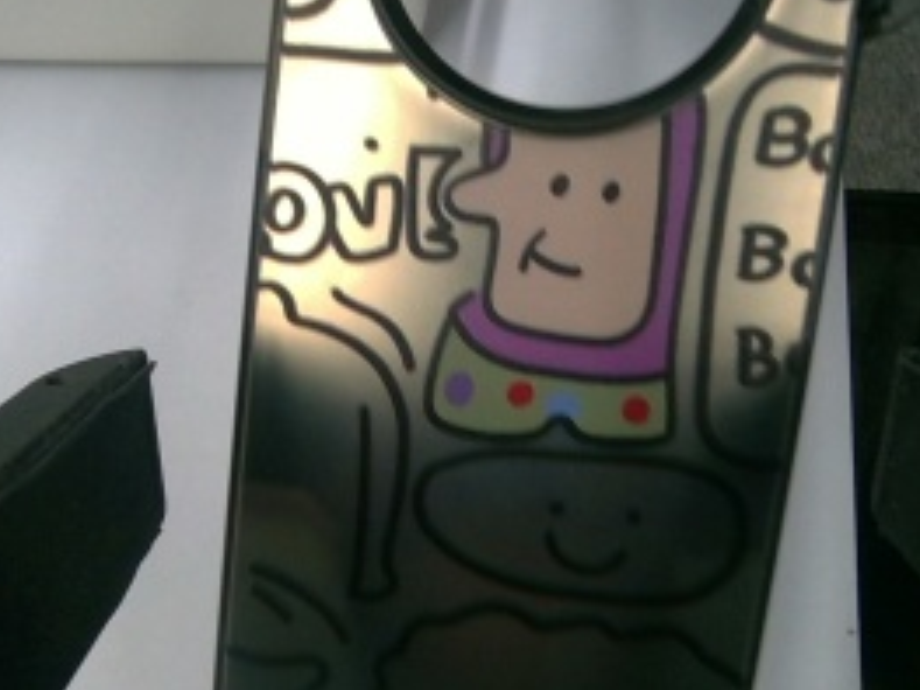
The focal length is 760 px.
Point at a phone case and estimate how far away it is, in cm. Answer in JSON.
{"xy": [533, 292], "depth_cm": 10.4}
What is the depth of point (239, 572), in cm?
11.5
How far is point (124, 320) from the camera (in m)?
0.243
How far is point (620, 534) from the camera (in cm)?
10.8
